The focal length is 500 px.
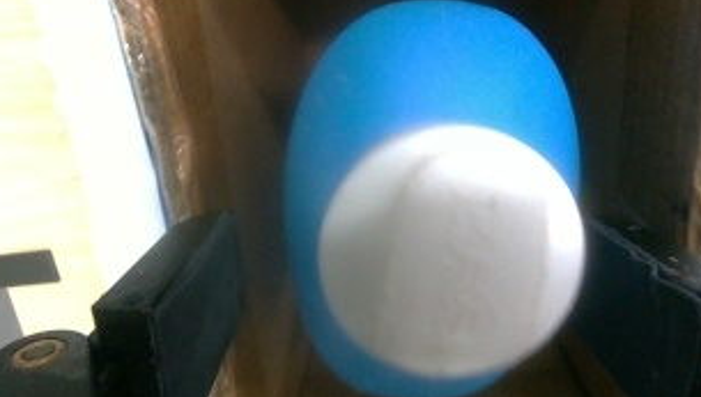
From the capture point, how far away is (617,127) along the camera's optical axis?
0.110 metres

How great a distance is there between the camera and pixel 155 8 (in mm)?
89

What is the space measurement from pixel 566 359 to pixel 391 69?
114 millimetres

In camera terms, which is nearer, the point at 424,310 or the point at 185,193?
the point at 424,310

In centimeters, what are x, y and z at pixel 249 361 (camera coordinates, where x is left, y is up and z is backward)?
(2.1, -3.3, -10.0)

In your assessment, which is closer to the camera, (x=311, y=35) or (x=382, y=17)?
(x=382, y=17)

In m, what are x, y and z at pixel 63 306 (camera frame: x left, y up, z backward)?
(0.184, -0.069, -0.317)

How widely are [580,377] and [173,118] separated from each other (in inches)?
5.03

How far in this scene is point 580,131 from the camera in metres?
0.129

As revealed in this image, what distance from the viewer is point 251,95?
14.2 cm

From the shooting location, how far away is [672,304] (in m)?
0.069

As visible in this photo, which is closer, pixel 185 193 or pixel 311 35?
pixel 185 193

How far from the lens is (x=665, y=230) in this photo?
0.080 m

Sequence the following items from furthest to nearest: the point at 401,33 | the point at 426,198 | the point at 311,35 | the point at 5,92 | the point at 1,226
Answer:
1. the point at 1,226
2. the point at 5,92
3. the point at 311,35
4. the point at 401,33
5. the point at 426,198

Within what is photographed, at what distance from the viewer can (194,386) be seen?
7.3cm

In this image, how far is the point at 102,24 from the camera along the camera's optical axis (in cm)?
25.5

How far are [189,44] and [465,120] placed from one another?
0.197ft

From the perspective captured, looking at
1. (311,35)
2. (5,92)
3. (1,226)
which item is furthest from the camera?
(1,226)

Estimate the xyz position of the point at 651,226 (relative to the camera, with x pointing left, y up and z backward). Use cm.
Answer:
(-5.1, -0.5, -8.3)

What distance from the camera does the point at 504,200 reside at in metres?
0.054

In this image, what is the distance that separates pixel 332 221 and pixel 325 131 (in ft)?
0.071

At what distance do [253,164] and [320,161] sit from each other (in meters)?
0.065

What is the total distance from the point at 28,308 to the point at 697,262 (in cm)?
36.5
